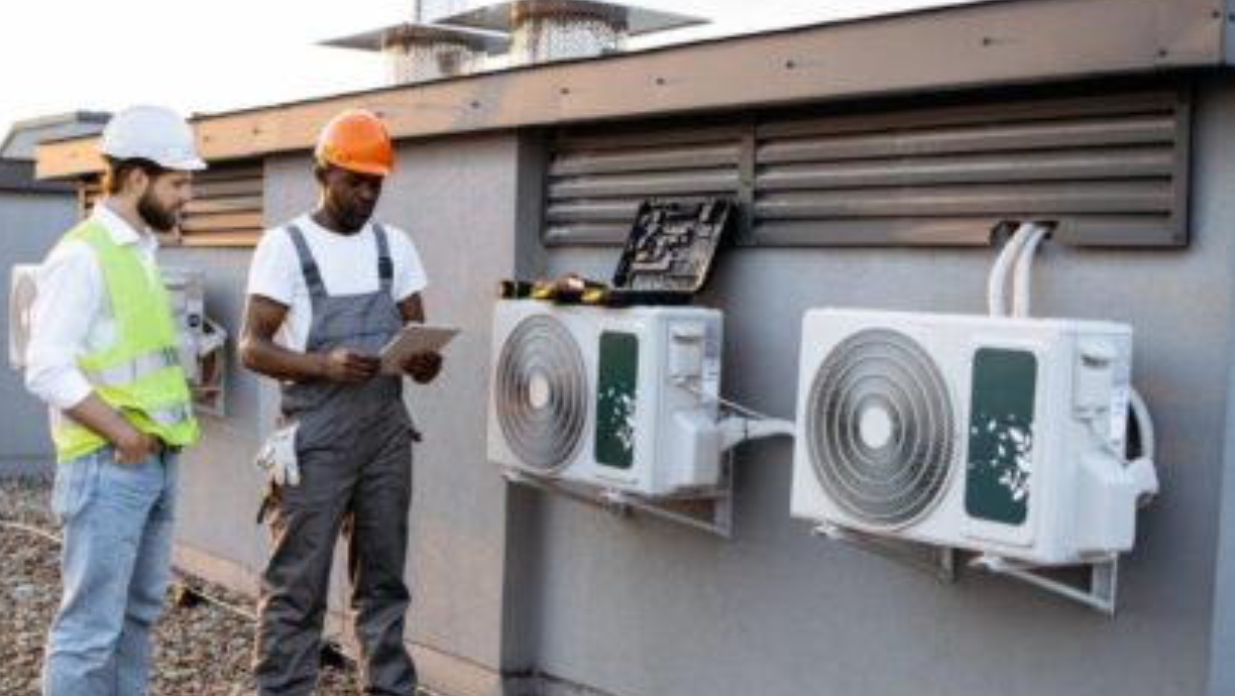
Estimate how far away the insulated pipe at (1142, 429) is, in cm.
387.3
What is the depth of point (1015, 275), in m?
4.14
